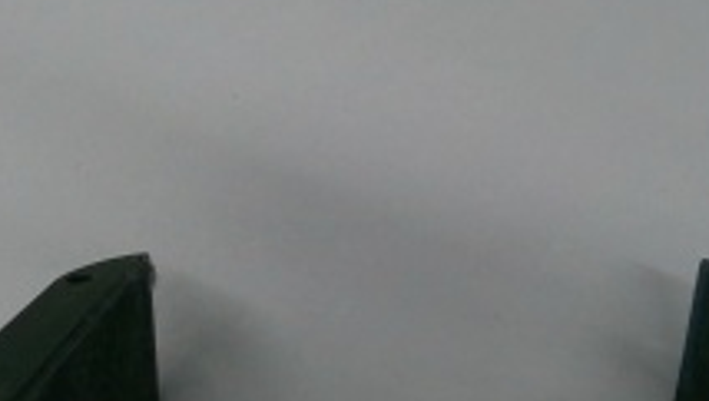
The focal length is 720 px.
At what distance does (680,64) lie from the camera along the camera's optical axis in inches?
5.42

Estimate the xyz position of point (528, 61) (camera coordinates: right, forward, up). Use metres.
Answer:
(0.033, 0.138, 0.026)

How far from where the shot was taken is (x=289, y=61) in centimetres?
13.7

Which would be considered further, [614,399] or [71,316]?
[614,399]

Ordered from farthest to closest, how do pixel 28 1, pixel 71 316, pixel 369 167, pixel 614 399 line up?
1. pixel 28 1
2. pixel 369 167
3. pixel 614 399
4. pixel 71 316

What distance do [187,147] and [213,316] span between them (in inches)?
1.29

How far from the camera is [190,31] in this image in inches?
5.54

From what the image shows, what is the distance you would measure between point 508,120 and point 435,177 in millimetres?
19

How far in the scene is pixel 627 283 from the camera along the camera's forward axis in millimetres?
112

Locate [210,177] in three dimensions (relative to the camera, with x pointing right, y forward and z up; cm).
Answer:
(-2.4, 12.2, 0.4)

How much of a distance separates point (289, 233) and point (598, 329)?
50 mm

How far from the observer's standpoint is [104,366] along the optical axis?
0.227ft

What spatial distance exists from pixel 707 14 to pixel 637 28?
0.049ft

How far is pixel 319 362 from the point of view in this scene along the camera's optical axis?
0.104 metres

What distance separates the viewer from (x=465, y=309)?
0.109m

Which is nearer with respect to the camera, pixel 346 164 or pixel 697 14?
pixel 346 164

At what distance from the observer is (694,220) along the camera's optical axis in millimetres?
119

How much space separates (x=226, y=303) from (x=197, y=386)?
0.014 m

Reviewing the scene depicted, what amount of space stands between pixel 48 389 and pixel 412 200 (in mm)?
73

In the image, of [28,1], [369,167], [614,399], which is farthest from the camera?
[28,1]

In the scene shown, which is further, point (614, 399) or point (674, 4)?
point (674, 4)

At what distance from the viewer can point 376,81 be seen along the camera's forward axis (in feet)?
0.441

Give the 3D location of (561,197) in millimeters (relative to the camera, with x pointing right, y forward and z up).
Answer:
(34, 121, 0)
